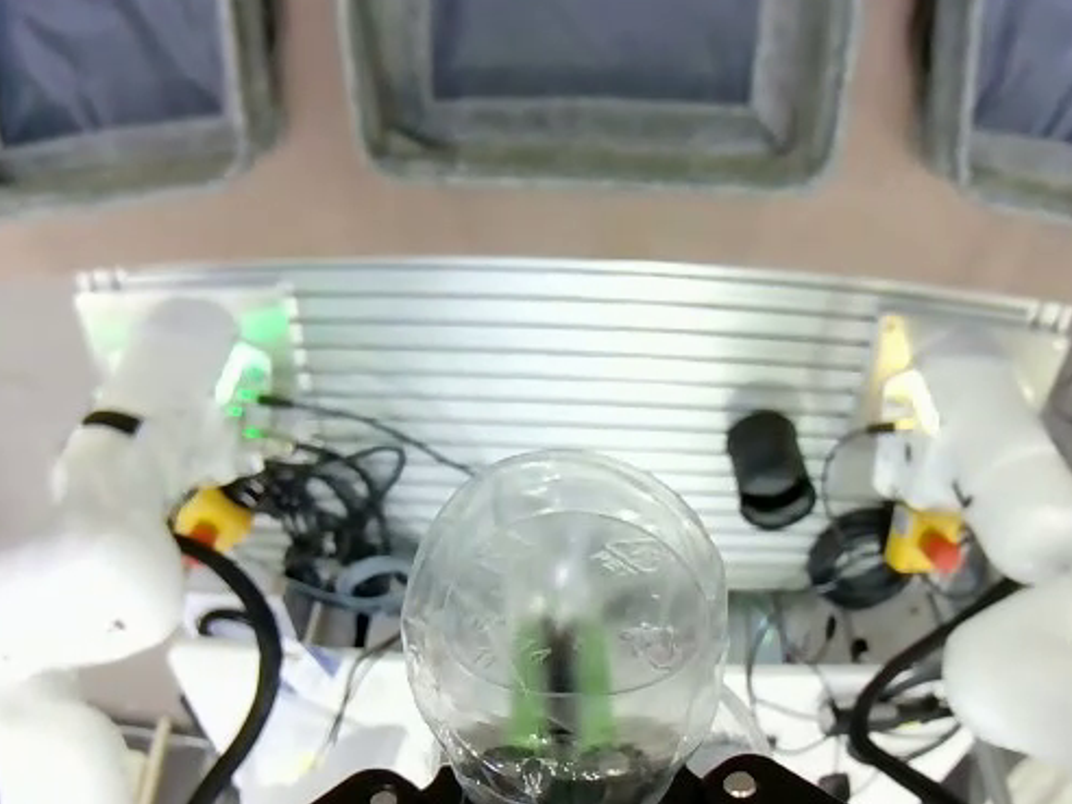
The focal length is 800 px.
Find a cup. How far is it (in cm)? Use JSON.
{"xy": [569, 608], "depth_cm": 10.5}
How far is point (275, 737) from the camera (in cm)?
101.4
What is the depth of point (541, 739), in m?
0.10
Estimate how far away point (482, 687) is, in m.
0.10
